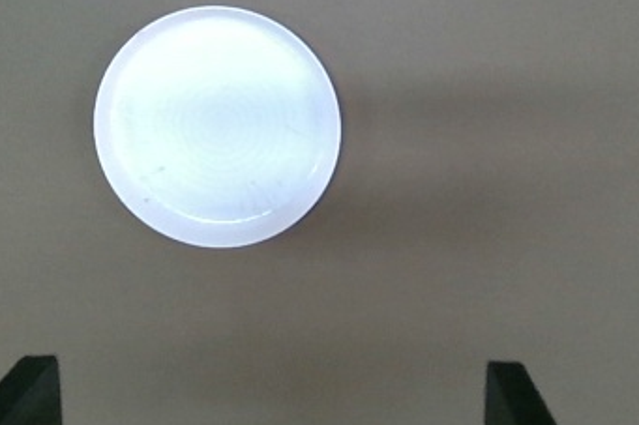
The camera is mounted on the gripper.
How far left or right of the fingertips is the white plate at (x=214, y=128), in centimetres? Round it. Left by 7 centimetres.
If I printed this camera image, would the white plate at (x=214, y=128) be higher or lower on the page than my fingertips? Higher.
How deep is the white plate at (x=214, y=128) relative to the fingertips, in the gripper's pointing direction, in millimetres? 392 millimetres.
